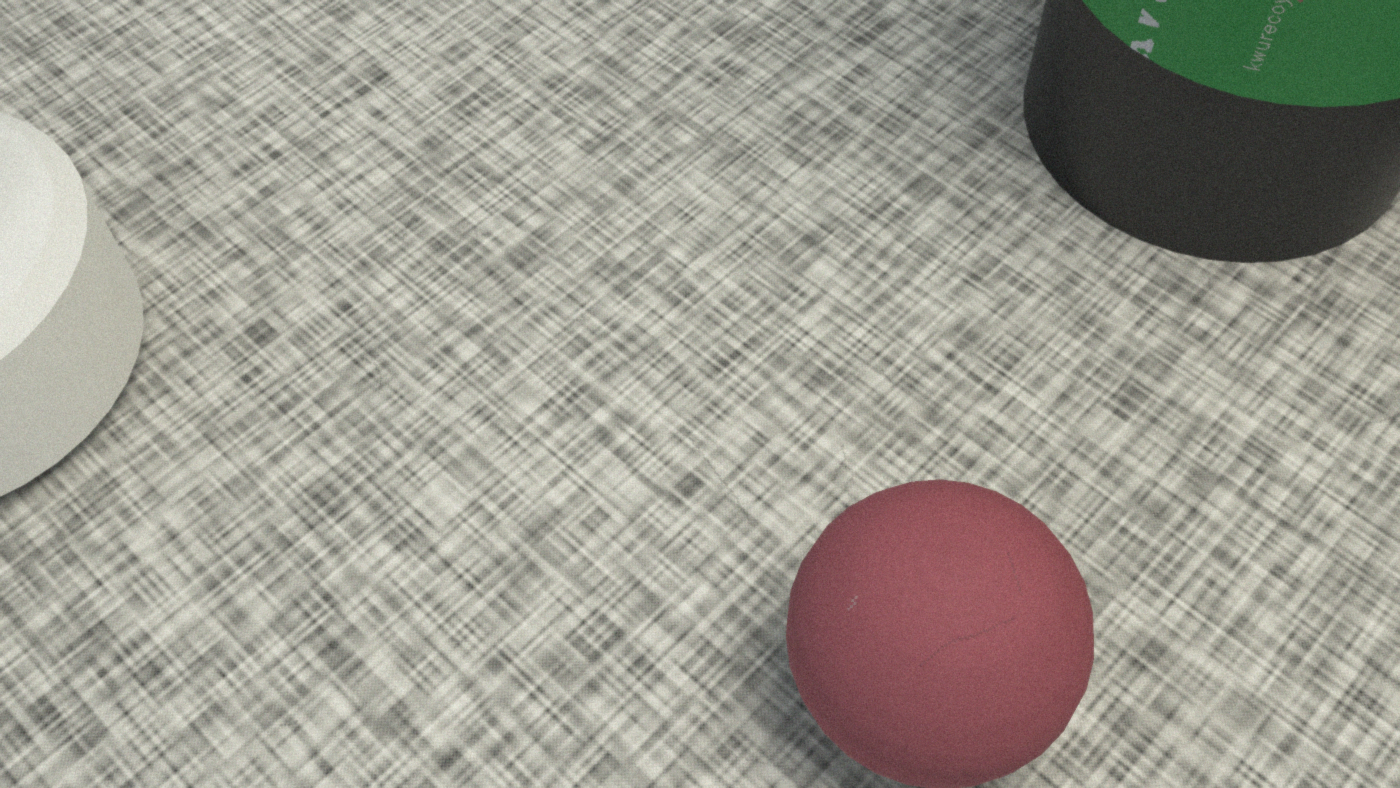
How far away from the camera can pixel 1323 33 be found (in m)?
0.217

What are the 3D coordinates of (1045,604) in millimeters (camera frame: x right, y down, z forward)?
(45, 27, 180)

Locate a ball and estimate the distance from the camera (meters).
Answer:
(940,634), 0.176 meters

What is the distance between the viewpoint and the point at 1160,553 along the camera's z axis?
228mm

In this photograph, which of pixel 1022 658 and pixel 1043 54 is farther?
pixel 1043 54

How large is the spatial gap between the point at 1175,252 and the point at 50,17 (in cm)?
24.3

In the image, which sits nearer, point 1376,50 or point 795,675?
point 795,675

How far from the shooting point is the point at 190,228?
0.271 m

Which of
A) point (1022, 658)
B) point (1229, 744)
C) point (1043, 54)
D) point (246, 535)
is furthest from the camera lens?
point (1043, 54)

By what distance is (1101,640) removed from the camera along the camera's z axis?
0.219 metres

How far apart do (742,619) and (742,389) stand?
1.75 inches

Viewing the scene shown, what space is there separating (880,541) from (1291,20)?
0.108 metres

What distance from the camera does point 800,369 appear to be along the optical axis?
0.819ft

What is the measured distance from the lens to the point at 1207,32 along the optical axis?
0.225 meters

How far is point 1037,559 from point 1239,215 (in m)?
0.102

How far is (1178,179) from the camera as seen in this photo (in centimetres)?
25.0

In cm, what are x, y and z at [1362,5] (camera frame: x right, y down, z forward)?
(10.1, -5.9, 21.2)

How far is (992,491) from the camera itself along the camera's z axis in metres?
0.195
